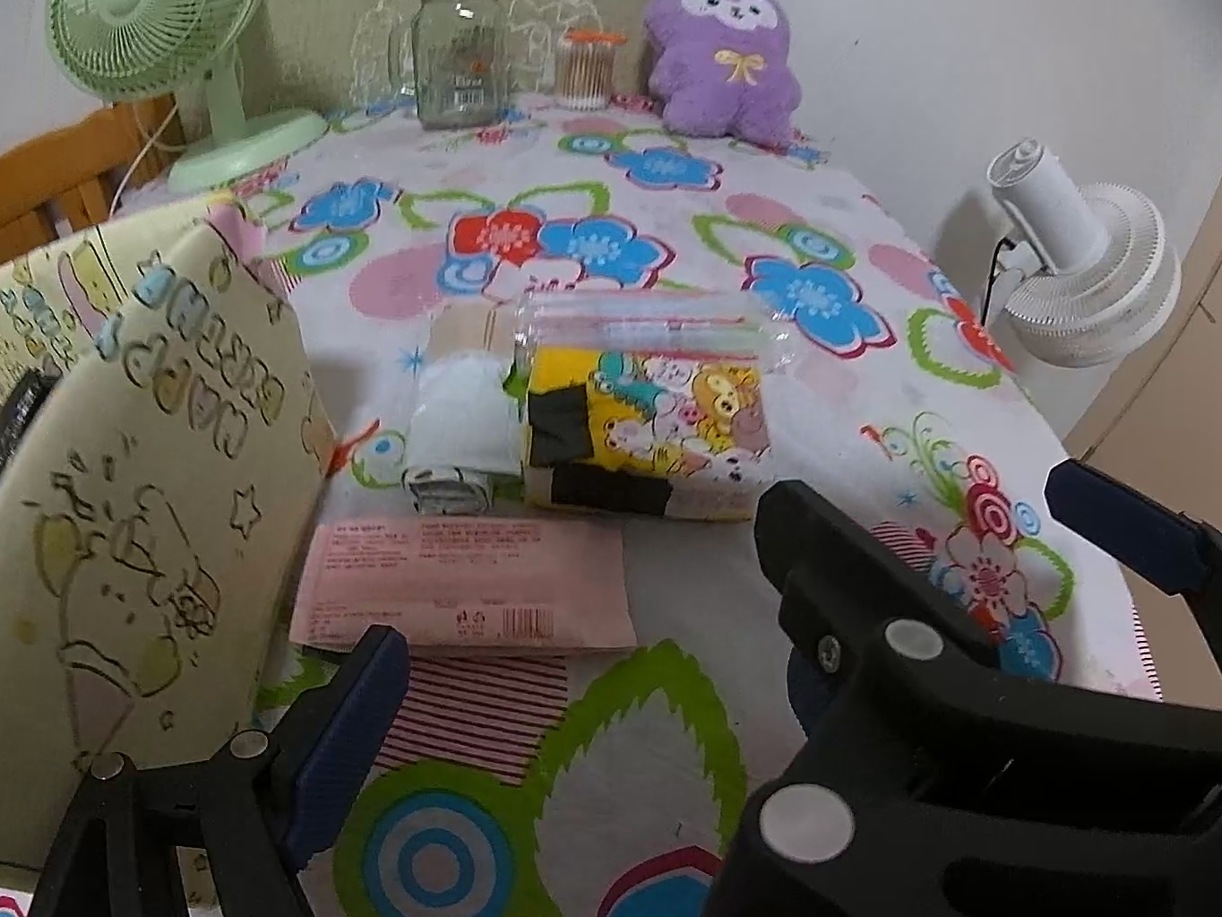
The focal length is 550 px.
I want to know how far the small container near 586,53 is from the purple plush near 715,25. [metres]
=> It comes to 0.118 metres.
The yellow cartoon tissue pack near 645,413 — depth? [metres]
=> It's roughly 0.162 metres from the lens.
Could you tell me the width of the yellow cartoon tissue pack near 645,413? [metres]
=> It measures about 0.074 metres.
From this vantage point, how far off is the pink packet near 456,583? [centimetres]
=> It's roughly 14.3 centimetres from the lens.
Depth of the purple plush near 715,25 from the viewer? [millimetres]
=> Around 343 millimetres.
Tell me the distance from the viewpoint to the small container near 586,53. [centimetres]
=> Roughly 38.3 centimetres from the viewpoint.
